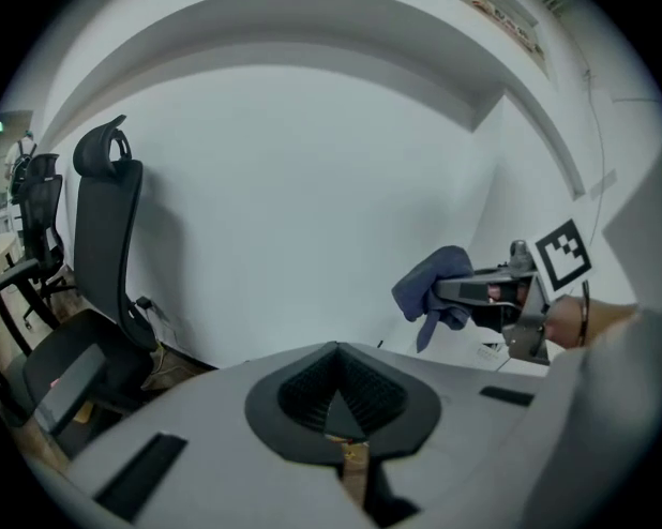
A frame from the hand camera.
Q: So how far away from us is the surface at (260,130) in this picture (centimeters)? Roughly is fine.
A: 31
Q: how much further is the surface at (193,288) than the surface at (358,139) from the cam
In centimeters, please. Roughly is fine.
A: 17
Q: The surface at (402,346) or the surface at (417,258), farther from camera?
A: surface at (402,346)
